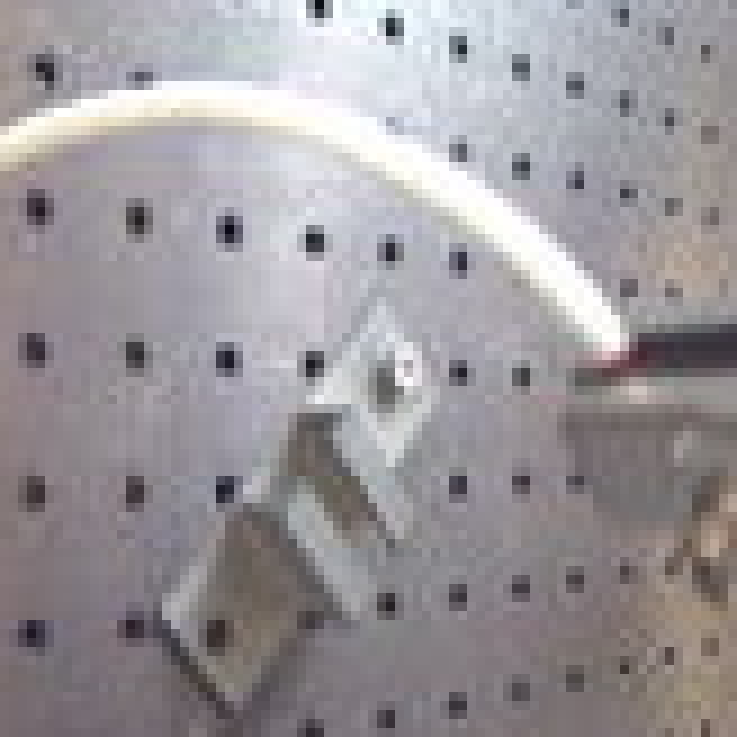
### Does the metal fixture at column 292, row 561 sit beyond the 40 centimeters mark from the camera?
No.

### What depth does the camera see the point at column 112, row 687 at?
21.7 centimeters.

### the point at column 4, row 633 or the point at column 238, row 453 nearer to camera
The point at column 4, row 633.

